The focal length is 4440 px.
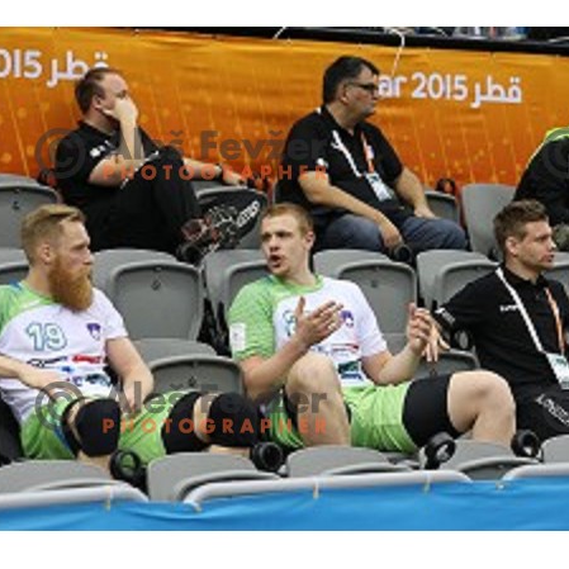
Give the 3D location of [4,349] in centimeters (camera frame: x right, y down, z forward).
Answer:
(-104, 24, 1655)

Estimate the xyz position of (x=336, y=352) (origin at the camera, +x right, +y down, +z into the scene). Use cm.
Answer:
(21, 28, 1805)

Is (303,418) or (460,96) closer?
(303,418)

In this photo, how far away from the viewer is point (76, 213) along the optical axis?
1699cm

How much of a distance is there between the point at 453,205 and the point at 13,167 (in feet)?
9.11

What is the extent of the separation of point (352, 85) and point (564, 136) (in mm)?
1424

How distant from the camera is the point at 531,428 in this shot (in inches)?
708

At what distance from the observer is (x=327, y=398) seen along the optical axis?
54.6 ft

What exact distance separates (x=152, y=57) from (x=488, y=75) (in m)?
2.51

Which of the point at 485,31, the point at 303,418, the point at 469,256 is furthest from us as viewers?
the point at 485,31

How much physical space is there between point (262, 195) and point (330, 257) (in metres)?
1.09

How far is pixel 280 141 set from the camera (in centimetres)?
2294

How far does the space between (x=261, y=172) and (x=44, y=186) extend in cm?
243

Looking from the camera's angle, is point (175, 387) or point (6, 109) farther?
point (6, 109)

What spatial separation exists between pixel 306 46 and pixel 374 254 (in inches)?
114

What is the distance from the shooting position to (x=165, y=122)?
73.3 feet

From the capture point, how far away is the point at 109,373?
1730 centimetres

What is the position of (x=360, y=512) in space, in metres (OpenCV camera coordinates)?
(0.25, 0.74, 14.33)

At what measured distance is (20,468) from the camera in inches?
571

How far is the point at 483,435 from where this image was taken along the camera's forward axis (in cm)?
1703

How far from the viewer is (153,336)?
745 inches

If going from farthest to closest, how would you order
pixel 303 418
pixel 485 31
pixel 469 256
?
pixel 485 31, pixel 469 256, pixel 303 418

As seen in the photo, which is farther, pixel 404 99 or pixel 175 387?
pixel 404 99
